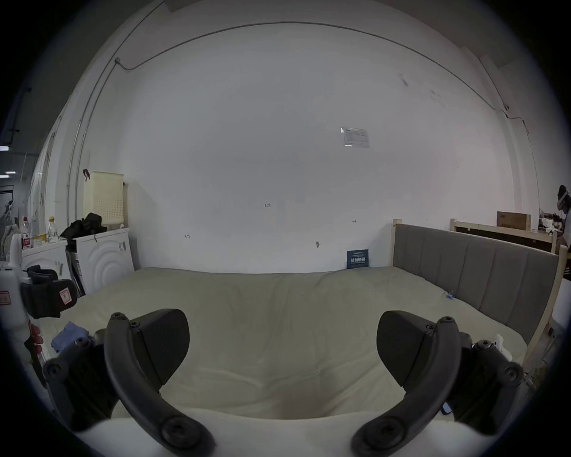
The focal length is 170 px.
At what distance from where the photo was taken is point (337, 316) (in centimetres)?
58.4

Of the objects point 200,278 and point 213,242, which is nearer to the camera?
point 200,278

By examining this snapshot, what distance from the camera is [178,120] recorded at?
106.7 cm

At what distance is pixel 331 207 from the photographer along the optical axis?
45.05 inches

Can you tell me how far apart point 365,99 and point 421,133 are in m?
0.633

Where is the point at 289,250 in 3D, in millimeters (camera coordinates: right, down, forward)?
(29, 151, 1165)

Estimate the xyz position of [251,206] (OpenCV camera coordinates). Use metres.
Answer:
(-0.237, -0.155, 1.140)

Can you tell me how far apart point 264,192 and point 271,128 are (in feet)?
1.613

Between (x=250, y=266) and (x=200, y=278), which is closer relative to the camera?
(x=200, y=278)

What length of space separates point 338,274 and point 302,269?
270 mm

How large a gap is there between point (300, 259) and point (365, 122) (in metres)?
1.197

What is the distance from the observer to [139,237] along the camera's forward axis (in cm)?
115.6

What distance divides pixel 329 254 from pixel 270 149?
2.808 ft

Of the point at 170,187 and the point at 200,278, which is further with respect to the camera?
the point at 170,187

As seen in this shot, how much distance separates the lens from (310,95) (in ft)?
3.482

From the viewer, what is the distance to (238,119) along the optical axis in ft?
3.544

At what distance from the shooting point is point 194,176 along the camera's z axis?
44.02 inches

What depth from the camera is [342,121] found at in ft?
3.554

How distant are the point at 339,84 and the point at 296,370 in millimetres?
1797

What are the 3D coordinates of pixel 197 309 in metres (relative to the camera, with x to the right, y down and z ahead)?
(-0.386, 0.353, 0.625)

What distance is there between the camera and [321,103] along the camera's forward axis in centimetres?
106.9
